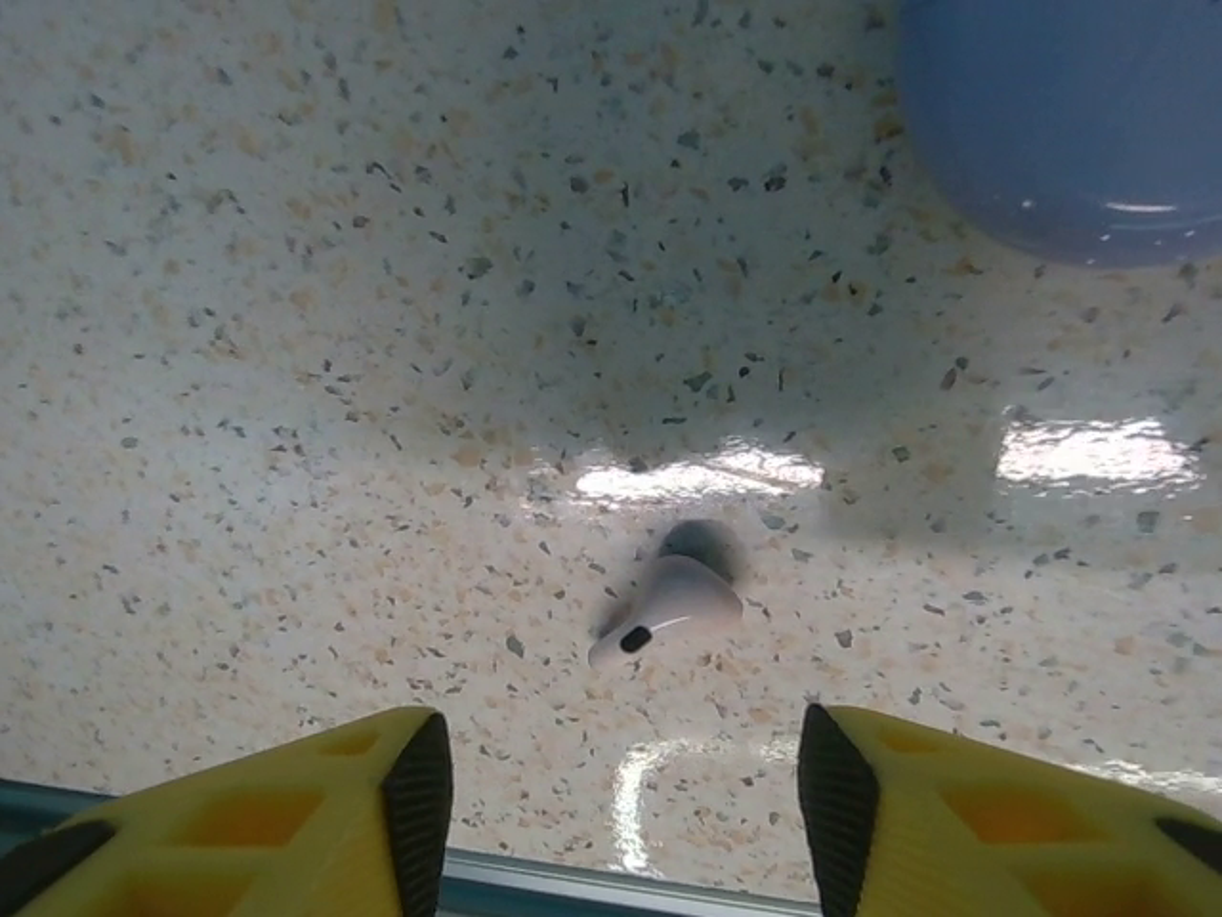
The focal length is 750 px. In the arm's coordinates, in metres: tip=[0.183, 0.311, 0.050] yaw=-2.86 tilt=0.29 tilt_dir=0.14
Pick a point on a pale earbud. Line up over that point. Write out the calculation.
Pale earbud: at (669, 612)
Spot straight below the gripper: (674, 615)
Gap right in the picture ≈ -0.001 m
Gap up in the picture ≈ 0.000 m
Picture right, in the arm's axes = (cos(yaw), sin(yaw)) = (cos(-2.86), sin(-2.86)) = (-0.961, -0.278)
Picture up, in the arm's axes = (-sin(yaw), cos(yaw)) = (0.278, -0.961)
Move = gap right * picture right + gap up * picture up = -0.001 * (-0.961, -0.278) + 0.000 * (0.278, -0.961) = (0.001, 0.000) m
Goal = tip + move = (0.183, 0.311) + (0.001, 0.000) = (0.184, 0.311) m
Distance to move = sqrt(0.001^2 + 0.000^2) = 0.001 m
Already lined up (within 0.02 m)? 0.001 < 0.02, so yes
